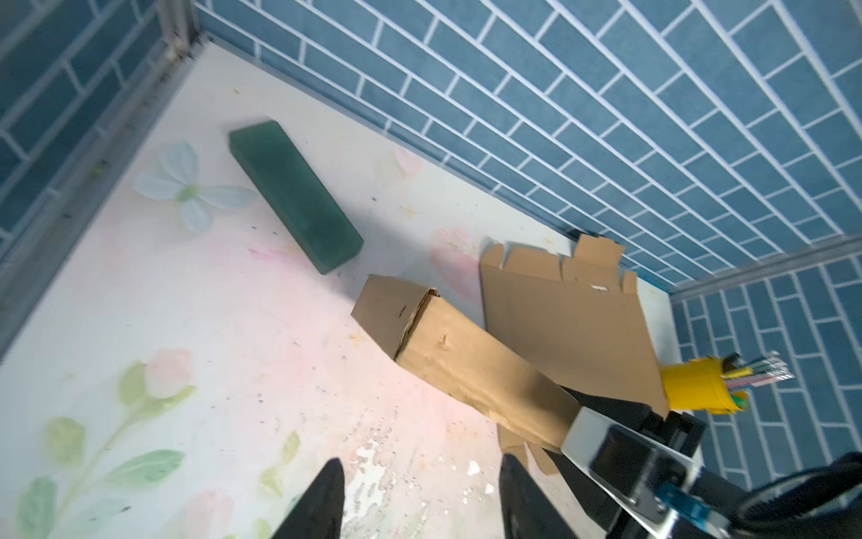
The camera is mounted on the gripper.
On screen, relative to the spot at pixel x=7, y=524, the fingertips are higher.
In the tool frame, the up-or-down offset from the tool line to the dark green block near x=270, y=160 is 0.058 m up.
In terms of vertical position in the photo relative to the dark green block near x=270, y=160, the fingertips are further down.
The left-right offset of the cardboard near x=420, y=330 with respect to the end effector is 0.003 m to the right.
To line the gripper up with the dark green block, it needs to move 0.184 m to the left.
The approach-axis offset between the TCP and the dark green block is 0.359 m.
